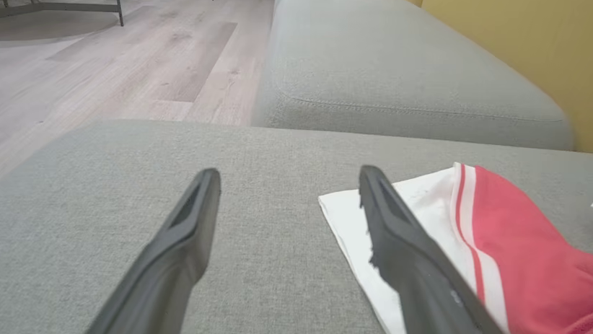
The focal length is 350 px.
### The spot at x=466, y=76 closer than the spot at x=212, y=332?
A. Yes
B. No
B.

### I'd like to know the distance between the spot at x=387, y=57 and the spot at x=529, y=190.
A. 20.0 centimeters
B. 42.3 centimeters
B.

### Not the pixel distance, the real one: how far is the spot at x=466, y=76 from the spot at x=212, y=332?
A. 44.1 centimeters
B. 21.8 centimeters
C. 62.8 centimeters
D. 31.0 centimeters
C.

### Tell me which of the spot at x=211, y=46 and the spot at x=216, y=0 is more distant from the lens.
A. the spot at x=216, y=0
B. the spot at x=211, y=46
A.

